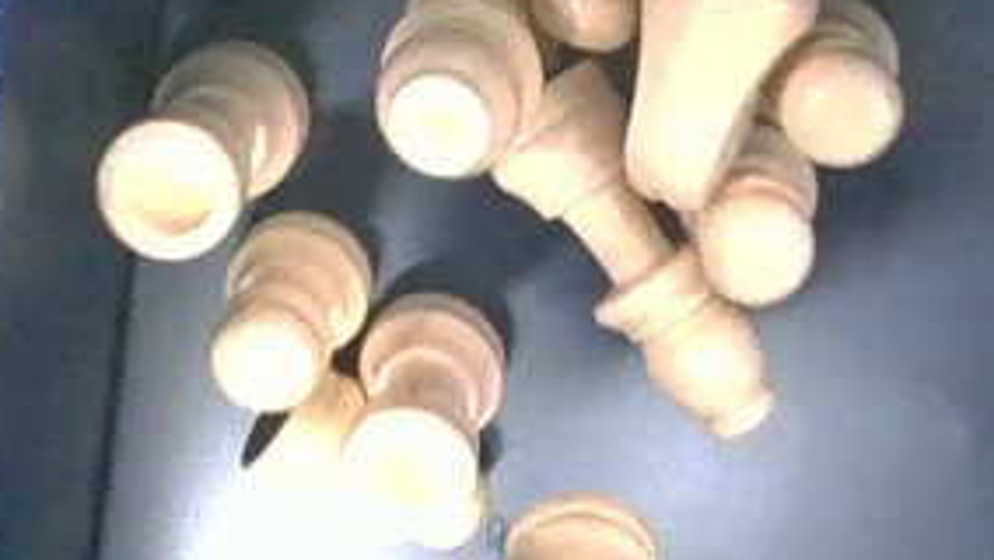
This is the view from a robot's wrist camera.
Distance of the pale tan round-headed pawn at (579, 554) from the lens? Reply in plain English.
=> In camera coordinates, the pale tan round-headed pawn at (579, 554) has a depth of 0.14 m.
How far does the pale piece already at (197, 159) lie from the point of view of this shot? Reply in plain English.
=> The camera sees the pale piece already at (197, 159) at a depth of 0.14 m.
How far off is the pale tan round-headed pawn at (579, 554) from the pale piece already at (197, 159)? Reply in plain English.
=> A straight line from the pale piece already at (197, 159) to the pale tan round-headed pawn at (579, 554) would be 0.05 m long.
